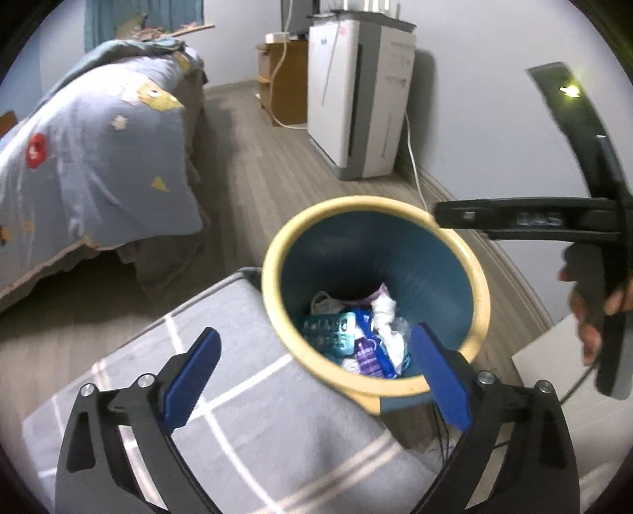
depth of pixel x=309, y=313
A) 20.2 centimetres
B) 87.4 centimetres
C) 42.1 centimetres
C
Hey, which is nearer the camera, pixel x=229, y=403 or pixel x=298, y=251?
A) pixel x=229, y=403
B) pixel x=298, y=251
A
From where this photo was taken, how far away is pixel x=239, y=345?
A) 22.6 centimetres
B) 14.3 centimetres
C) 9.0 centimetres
A
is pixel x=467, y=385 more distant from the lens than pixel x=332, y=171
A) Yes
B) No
B
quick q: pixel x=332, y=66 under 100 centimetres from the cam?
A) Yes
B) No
A
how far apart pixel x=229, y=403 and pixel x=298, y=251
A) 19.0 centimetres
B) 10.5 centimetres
A
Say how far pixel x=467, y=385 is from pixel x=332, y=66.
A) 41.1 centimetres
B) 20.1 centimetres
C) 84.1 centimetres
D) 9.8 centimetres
C
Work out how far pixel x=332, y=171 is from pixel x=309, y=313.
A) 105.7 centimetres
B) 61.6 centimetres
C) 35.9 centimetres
B
